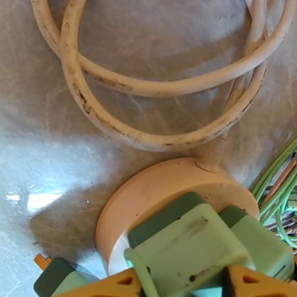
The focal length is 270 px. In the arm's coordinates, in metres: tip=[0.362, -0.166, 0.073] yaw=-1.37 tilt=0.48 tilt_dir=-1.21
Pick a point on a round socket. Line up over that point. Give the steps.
Round socket: at (142, 195)
Where the gripper would land: (189, 271)
Gap right in the picture ≈ -0.001 m
Gap up in the picture ≈ 0.006 m
Picture right, in the arm's axes = (cos(yaw), sin(yaw)) = (cos(-1.37), sin(-1.37)) = (0.199, -0.980)
Picture up, in the arm's axes = (-sin(yaw), cos(yaw)) = (0.980, 0.199)
Move = gap right * picture right + gap up * picture up = -0.001 * (0.199, -0.980) + 0.006 * (0.980, 0.199) = (0.006, 0.002) m
Target = tip + move = (0.362, -0.166) + (0.006, 0.002) = (0.368, -0.164) m
Distance to move = sqrt(0.006^2 + 0.002^2) = 0.006 m
Already lined up (within 0.02 m)? 0.006 < 0.02, so yes
